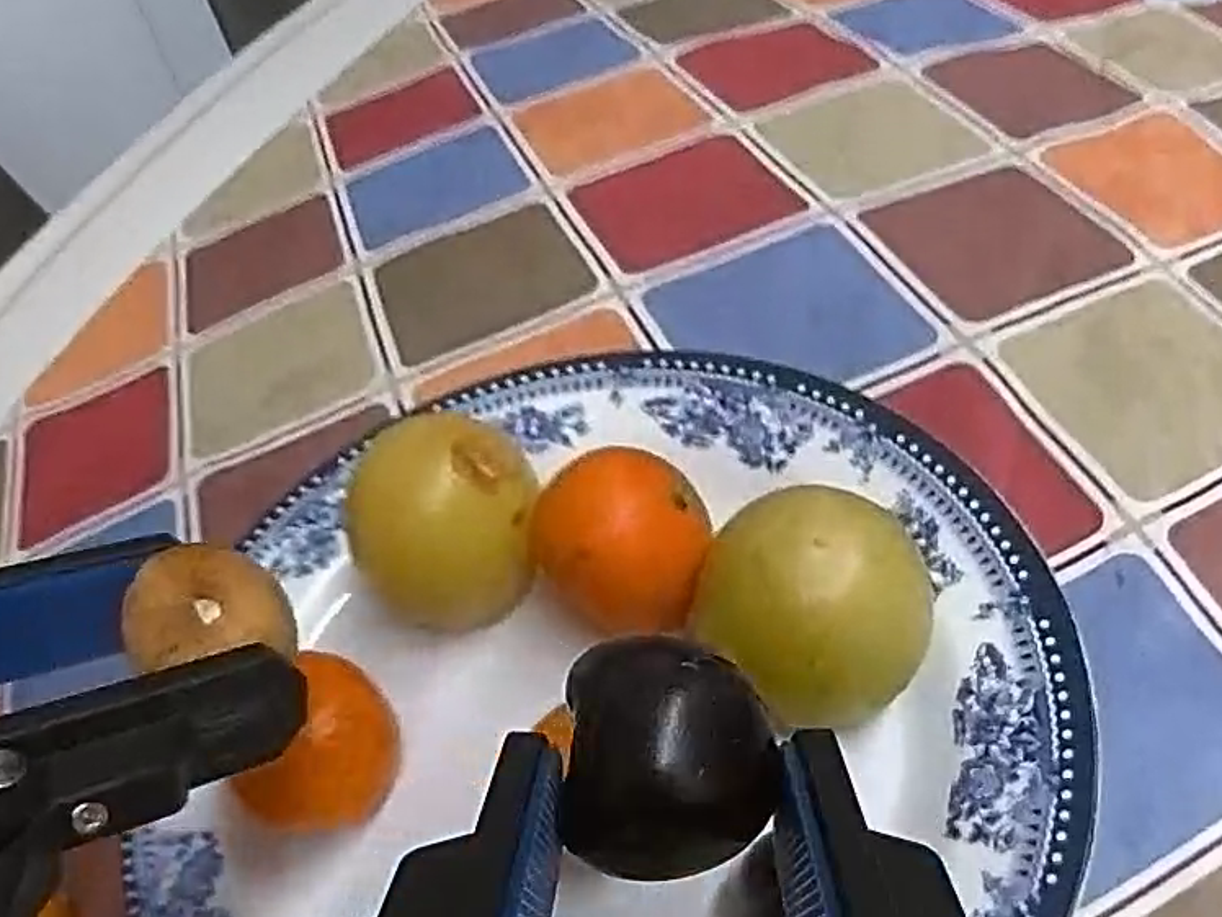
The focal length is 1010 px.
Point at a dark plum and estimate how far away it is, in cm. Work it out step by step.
Position in the image: (665, 759)
Endpoints: (667, 880), (679, 638)
Size in pixels = sqrt((679 - 667)**2 + (880 - 638)**2) = 242 px
Real size ~ 2.9 cm
Distance from the camera = focal length * real size / size in pixels = 1010 * 2.9 / 242 = 12.1 cm
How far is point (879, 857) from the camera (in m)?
0.10
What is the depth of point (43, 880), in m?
0.09
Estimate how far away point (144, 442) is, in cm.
31.4
